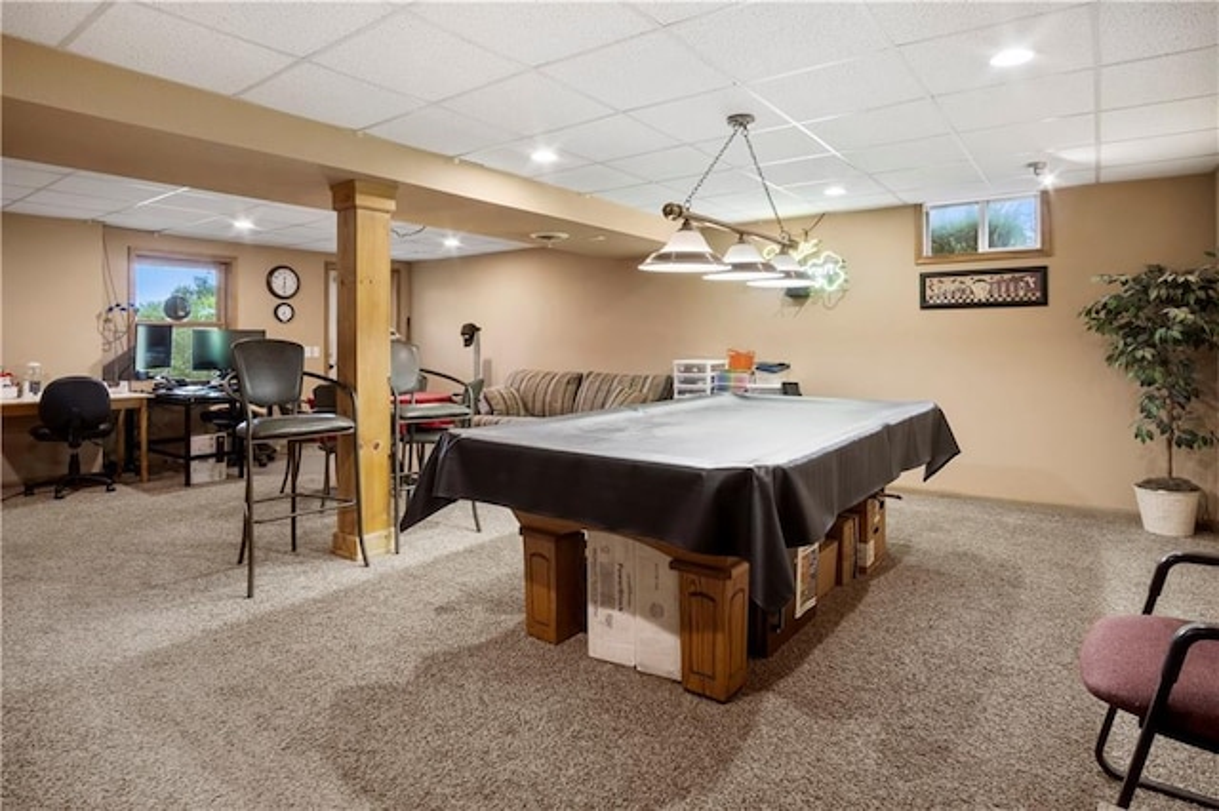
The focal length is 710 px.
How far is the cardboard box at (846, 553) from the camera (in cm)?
361.2
